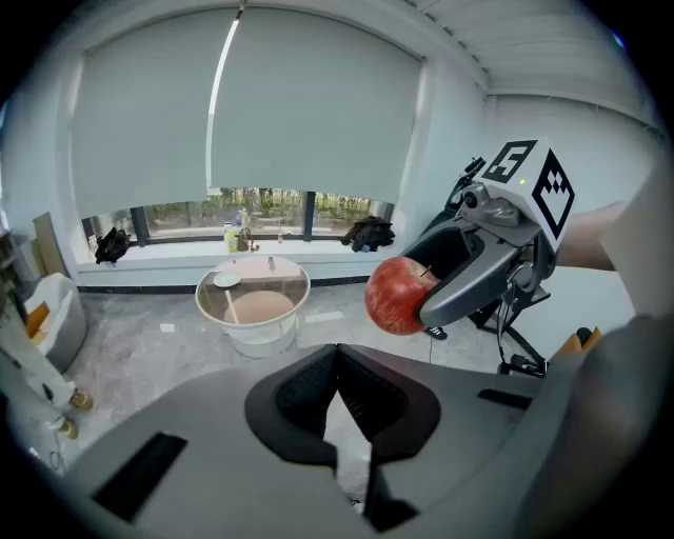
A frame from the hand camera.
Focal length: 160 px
What's the depth of the small white plate located at column 225, row 279 in this frame? Answer: About 0.83 metres from the camera.
Along the viewing direction, how far away is the point at column 332, row 286? Answer: Maybe 1.79 metres.
How far into the scene is the apple located at column 398, row 295, counting from the camera? Answer: About 0.13 metres.
how about the point at column 320, row 205, is it farther than 2 metres from the camera
True or false? Answer: False
